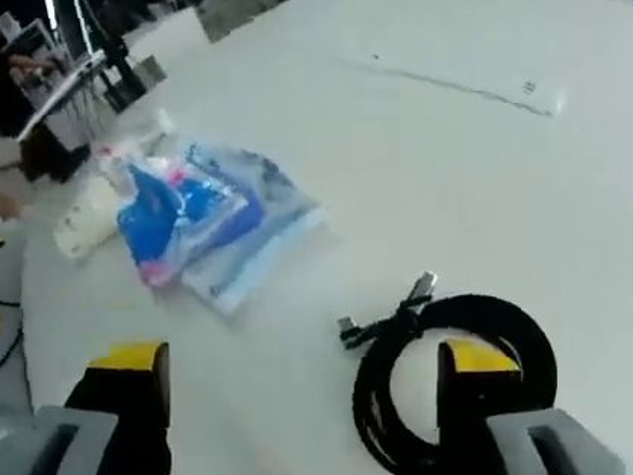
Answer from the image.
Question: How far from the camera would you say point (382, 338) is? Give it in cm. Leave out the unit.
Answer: 16.6

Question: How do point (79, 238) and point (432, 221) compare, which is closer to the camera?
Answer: point (432, 221)

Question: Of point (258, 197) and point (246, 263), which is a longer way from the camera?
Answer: point (258, 197)

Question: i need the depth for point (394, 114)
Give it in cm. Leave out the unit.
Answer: 28.8

